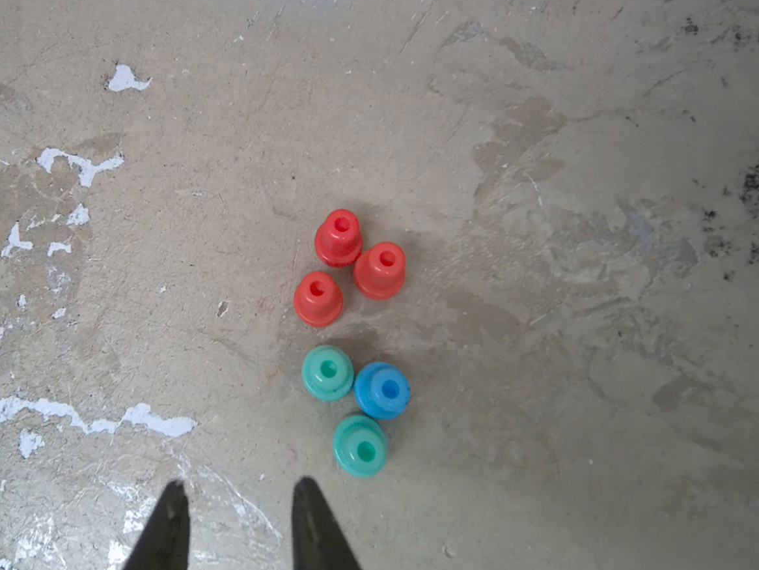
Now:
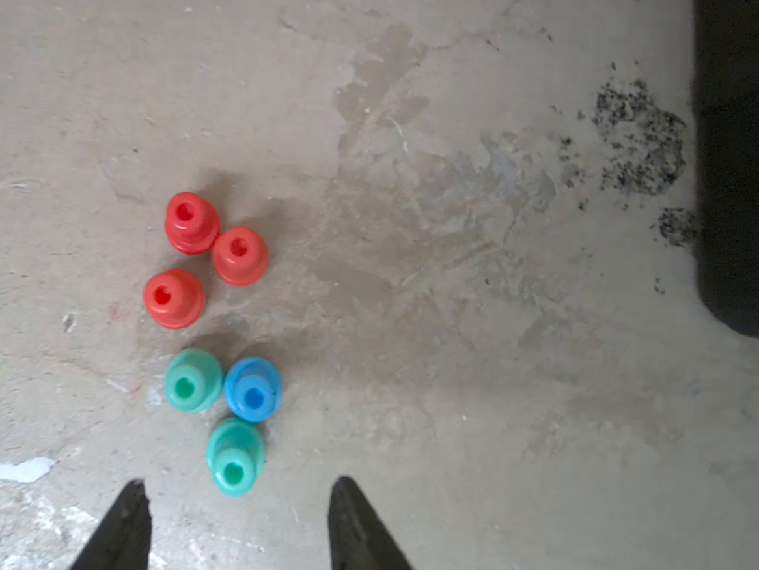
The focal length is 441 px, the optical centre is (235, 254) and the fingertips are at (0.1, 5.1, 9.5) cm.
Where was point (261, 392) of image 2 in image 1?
[398, 385]
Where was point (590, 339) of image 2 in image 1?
[736, 408]
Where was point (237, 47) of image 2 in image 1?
[389, 104]
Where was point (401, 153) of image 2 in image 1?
[535, 206]
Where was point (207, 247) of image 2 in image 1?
[351, 260]
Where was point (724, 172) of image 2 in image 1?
out of view
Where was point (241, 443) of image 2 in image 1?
[372, 430]
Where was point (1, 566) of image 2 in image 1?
[140, 505]
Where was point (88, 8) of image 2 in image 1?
[267, 65]
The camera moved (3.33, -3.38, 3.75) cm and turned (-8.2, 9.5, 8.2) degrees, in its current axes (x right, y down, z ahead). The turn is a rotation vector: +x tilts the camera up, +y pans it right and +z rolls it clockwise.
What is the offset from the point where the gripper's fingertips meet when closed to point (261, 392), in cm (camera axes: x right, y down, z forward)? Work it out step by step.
In image 1: (398, 385)
Lens distortion: small
Without the rotation = (398, 385) rotated by (8.2, -9.5, -8.2) degrees = (327, 297)
Shift in y = 297 - 392 = -95 px
Pixels from centre = 297 - 254 = 43 px
Depth = (focal length · move down - pixels from centre · move ahead) / shift = (441 · (-3.38) - 43 · 3.75) / (-95) = (-1490.58 - 161.25) / (-95) = -1651.83 / (-95) = 17.4 cm
Right of the camera ≈ 1.0 cm
Down from the camera ≈ 5.1 cm
Offset = (right, down, depth) - fingertips = (1.0, 5.1, 17.4) - (0.1, 5.1, 9.5) = (0.9, 0.0, 7.9) cm
Between the fingers? no
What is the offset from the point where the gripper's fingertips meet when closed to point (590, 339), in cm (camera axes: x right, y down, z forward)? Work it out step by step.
In image 1: (736, 408)
Lens distortion: small
Without the rotation = (736, 408) rotated by (8.2, -9.5, -8.2) degrees = (594, 268)
Shift in y = 268 - 339 = -71 px
Pixels from centre = 268 - 254 = 14 px
Depth = (focal length · move down - pixels from centre · move ahead) / shift = (441 · (-3.38) - 14 · 3.75) / (-71) = (-1490.58 - 52.5) / (-71) = -1543.08 / (-71) = 21.7 cm
Right of the camera ≈ 17.5 cm
Down from the camera ≈ 3.9 cm
Offset = (right, down, depth) - fingertips = (17.5, 3.9, 21.7) - (0.1, 5.1, 9.5) = (17.4, -1.2, 12.2) cm
Between the fingers? no
